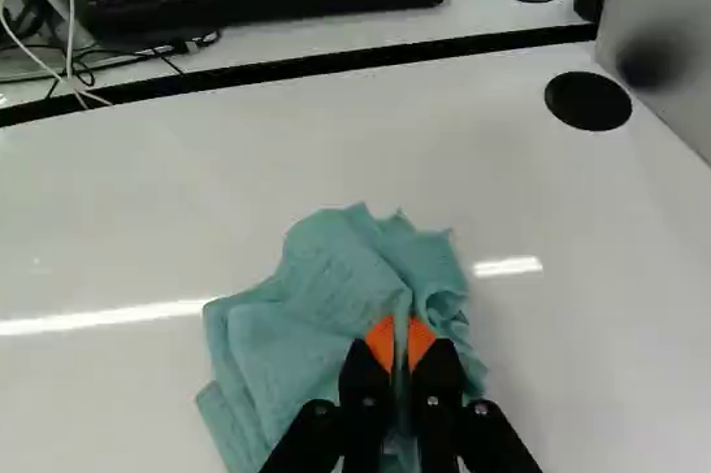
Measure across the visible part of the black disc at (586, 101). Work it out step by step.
Actual span ≈ 9.0 cm
Edge pixels: (545, 93), (632, 110)
Span in pixels = √((632 - 545)² + (110 - 93)²) = 89 px
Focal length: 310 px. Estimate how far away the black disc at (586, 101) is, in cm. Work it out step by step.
Depth = focal length × actual span / span in pixels = 310 × 9.0 / 89 = 31.3 cm
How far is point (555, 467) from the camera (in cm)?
19.8
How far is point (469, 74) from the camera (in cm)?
34.6
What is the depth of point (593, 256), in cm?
25.7
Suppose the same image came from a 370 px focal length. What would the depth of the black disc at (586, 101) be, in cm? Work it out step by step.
Depth = focal length × actual span / span in pixels = 370 × 9.0 / 89 = 37.4 cm
